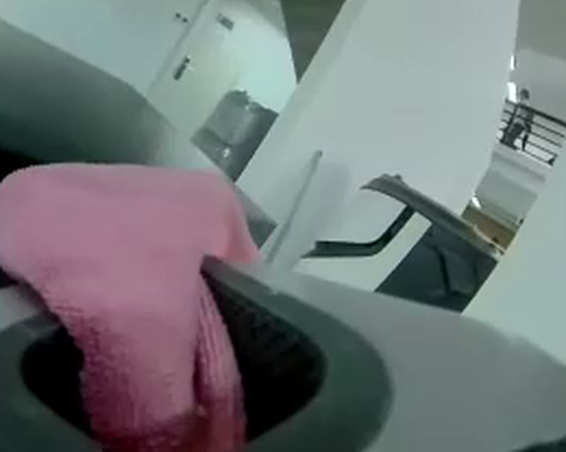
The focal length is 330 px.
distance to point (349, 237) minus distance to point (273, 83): -3.25 meters
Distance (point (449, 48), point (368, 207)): 1.21 meters
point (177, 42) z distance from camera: 3.27 meters
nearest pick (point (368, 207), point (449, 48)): point (368, 207)
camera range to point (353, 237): 1.36 meters
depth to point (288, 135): 1.24 meters
